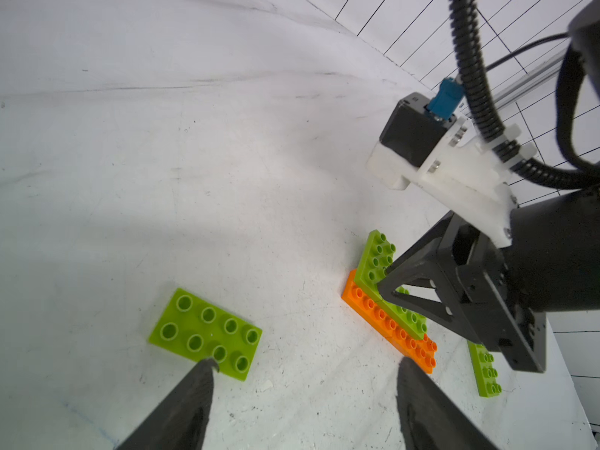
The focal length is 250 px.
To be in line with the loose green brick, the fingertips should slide 2 inches left.
